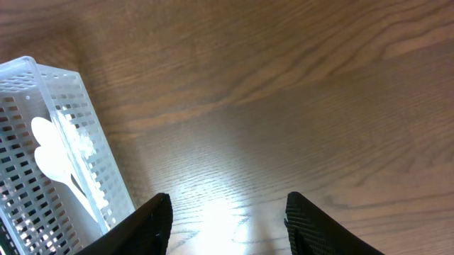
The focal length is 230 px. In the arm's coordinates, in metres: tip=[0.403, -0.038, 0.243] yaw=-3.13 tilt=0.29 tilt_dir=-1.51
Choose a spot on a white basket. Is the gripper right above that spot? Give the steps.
White basket: pixel (51, 226)
Where the gripper would land: (228, 126)
Gap right in the picture ≈ -0.263 m
Gap up in the picture ≈ -0.150 m
Picture right, in the arm's axes = (cos(yaw), sin(yaw)) = (cos(-3.13), sin(-3.13)) = (-1.000, -0.012)
Picture up, in the arm's axes = (-sin(yaw), cos(yaw)) = (0.012, -1.000)
Move = gap right * picture right + gap up * picture up = -0.263 * (-1.000, -0.012) + (-0.150) * (0.012, -1.000) = (0.261, 0.153) m
New position = tip + move = (0.403, -0.038) + (0.261, 0.153) = (0.664, 0.115) m
Distance to move = sqrt(0.261^2 + 0.153^2) = 0.303 m
Lined up (within 0.02 m)? 0.303 >= 0.02, so no
